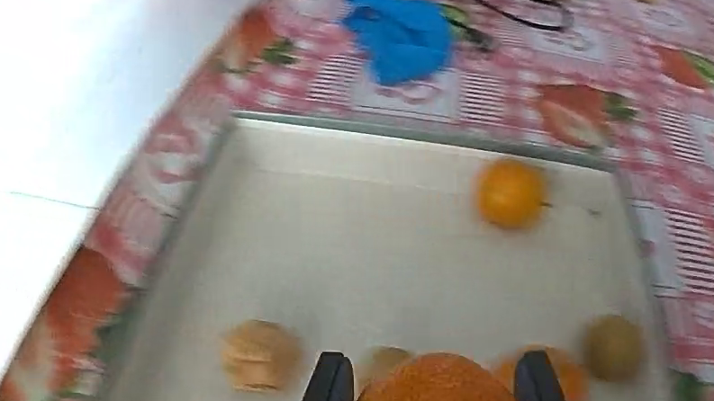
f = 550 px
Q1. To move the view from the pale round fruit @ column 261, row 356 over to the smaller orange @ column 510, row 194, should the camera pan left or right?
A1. right

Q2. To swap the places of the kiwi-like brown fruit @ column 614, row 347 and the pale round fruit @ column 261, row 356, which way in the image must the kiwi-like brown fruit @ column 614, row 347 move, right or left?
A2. left

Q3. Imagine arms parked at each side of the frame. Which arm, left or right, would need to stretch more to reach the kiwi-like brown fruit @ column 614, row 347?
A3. left

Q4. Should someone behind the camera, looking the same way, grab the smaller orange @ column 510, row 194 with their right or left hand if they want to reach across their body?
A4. left

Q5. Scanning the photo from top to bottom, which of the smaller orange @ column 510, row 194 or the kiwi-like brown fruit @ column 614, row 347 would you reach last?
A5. the kiwi-like brown fruit

